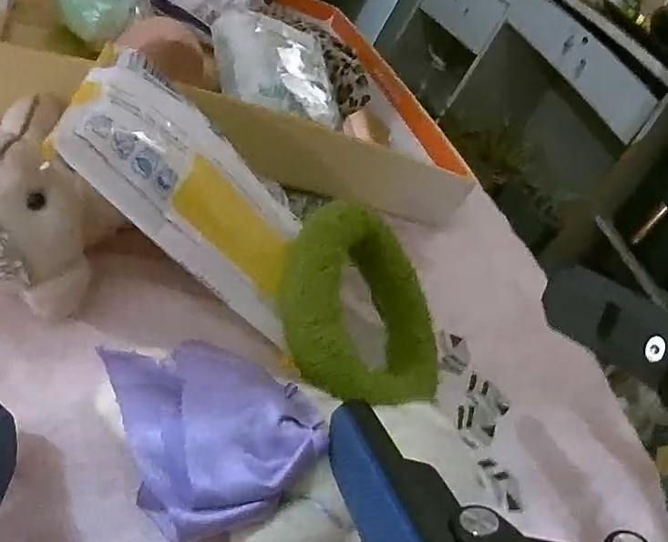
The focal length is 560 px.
depth at the point at 613,168 = 116.7 centimetres
line length the point at 539,199 to the point at 240,282 = 134.8 centimetres
the point at 645,235 vs the point at 240,282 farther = the point at 645,235
